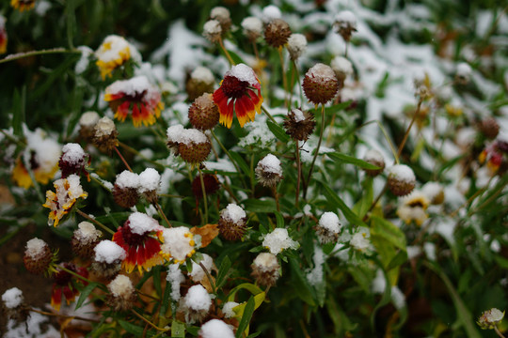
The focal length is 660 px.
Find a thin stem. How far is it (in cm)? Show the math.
Pixel: (317, 148)
Endpoints: (304, 197), (324, 104)
Apparent size = sqrt((324 - 304)**2 + (197 - 104)**2) = 95 px
Physical size ~ 6.3 cm
Depth = focal length * physical size / apparent size = 660 * 6.3 / 95 = 43.8 cm
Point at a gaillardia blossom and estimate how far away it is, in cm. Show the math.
Pixel: (238, 96)
Endpoints: (230, 127), (244, 64)
Apparent size = sqrt((244 - 230)**2 + (127 - 64)**2) = 65 px
Physical size ~ 4.1 cm
Depth = focal length * physical size / apparent size = 660 * 4.1 / 65 = 41.6 cm
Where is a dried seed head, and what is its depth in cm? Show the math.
Pixel: (320, 84)
Endpoints: (318, 103), (322, 64)
Apparent size = sqrt((322 - 318)**2 + (103 - 64)**2) = 39 px
Physical size ~ 2.5 cm
Depth = focal length * physical size / apparent size = 660 * 2.5 / 39 = 42.3 cm
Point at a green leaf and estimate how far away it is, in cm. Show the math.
Pixel: (351, 161)
Endpoints: (326, 153), (380, 168)
Apparent size = sqrt((380 - 326)**2 + (168 - 153)**2) = 56 px
Physical size ~ 3.8 cm
Depth = focal length * physical size / apparent size = 660 * 3.8 / 56 = 44.8 cm
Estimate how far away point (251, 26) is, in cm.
49.3
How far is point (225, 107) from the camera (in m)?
0.415
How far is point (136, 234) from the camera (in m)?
0.394
